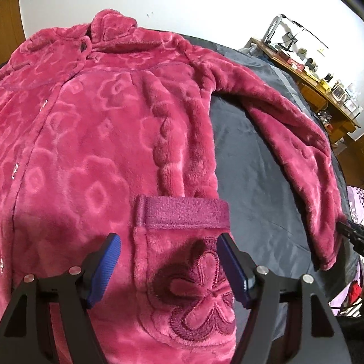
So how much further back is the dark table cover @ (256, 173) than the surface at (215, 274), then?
approximately 92 mm
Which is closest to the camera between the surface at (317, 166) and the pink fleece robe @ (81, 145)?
the pink fleece robe @ (81, 145)
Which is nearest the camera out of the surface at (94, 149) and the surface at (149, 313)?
the surface at (149, 313)
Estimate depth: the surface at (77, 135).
approximately 161 mm
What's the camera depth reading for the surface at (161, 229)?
approximately 141 mm
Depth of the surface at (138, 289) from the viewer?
approximately 119 mm
